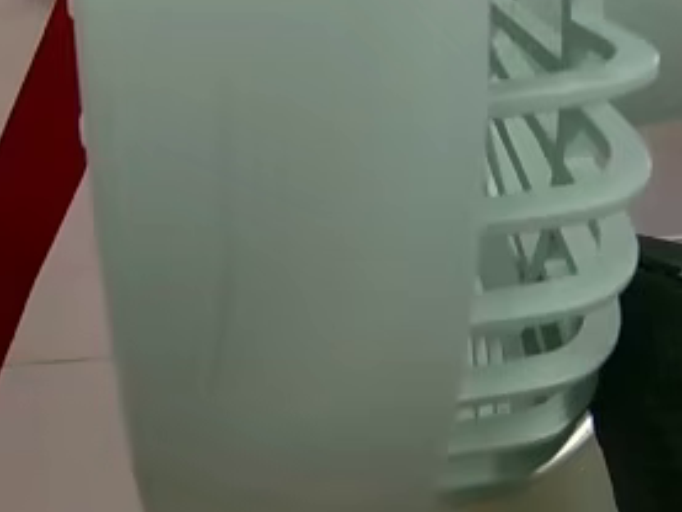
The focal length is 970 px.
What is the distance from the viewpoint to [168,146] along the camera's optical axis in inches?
2.18

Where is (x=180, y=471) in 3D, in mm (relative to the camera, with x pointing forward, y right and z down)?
(65, -11, 14)

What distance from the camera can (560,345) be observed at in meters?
0.079

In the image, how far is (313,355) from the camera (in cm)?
6.2

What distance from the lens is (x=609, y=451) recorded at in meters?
0.096

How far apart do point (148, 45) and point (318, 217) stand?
0.014 meters

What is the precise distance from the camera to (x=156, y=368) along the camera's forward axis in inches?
2.39

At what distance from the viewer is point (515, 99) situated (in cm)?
7.1

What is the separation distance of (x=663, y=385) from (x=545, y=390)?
14mm

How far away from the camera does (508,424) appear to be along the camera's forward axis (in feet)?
0.255

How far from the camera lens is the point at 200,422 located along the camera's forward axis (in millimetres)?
63

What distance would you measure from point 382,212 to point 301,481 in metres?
0.020

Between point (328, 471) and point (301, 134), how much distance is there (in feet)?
0.076

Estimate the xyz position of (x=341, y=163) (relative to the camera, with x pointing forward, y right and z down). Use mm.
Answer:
(57, 0, -5)

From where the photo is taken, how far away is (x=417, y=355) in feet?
0.204

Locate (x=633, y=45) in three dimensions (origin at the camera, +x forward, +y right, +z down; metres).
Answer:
(0.075, 0.021, -0.016)
